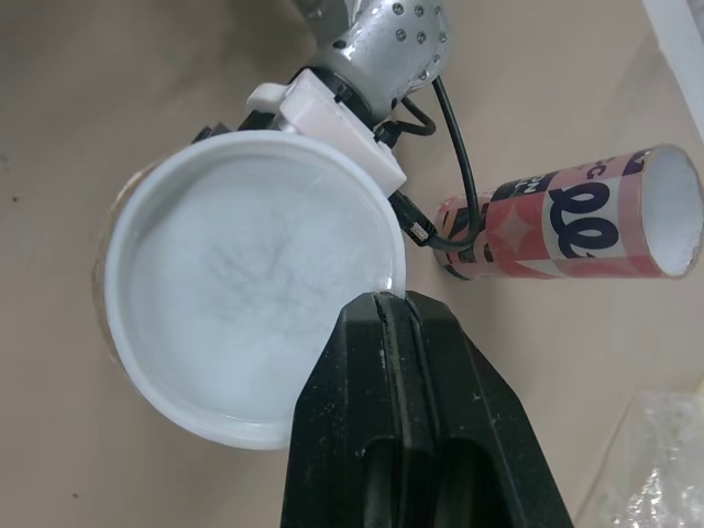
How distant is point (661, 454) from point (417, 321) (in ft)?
1.60

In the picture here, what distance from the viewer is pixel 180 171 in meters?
0.10

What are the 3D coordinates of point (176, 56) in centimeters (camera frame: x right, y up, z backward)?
(-8.9, 10.4, -21.1)

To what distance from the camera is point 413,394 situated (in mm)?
63

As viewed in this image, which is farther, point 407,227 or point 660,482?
point 660,482

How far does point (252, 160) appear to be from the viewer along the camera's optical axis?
10.4cm

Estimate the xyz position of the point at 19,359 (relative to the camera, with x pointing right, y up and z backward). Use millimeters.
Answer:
(-141, -39, -177)

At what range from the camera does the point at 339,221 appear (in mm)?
112

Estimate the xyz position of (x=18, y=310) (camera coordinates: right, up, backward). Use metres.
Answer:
(-0.141, -0.019, -0.177)

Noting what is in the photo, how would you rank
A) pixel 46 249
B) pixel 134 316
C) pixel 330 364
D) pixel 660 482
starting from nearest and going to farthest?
pixel 330 364 → pixel 134 316 → pixel 46 249 → pixel 660 482

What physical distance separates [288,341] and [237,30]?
7.51 inches

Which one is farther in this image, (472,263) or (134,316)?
(472,263)

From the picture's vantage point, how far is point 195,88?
21.6cm

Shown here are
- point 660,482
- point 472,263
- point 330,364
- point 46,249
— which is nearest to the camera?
point 330,364

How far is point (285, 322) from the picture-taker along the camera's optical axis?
4.45 inches

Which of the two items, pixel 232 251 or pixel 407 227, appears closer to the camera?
pixel 232 251

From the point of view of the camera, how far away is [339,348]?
0.234 feet

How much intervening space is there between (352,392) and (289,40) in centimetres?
23.5

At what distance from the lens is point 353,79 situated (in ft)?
0.63

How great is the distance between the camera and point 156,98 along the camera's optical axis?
206 mm

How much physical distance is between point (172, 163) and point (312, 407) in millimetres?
64

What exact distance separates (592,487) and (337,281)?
0.44 m

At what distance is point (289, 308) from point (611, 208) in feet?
0.57
